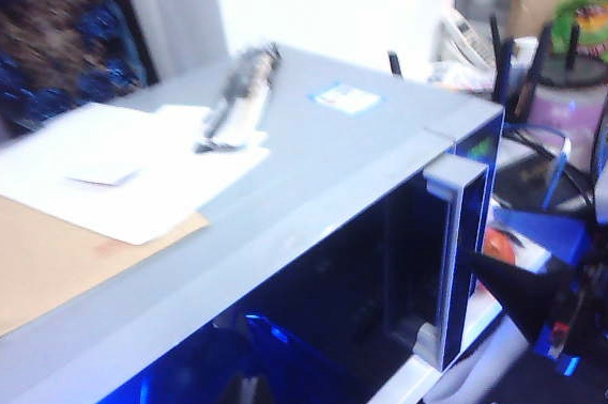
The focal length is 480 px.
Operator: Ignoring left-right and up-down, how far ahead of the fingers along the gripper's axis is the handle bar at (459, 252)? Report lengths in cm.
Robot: 26 centimeters ahead.
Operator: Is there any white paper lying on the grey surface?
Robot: Yes, there is white paper lying on the grey surface.
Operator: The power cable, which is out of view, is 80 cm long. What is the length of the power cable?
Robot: The power cable is 80 cm long.
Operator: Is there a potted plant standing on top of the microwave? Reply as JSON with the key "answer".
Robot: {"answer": "no"}
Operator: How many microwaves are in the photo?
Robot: Just one
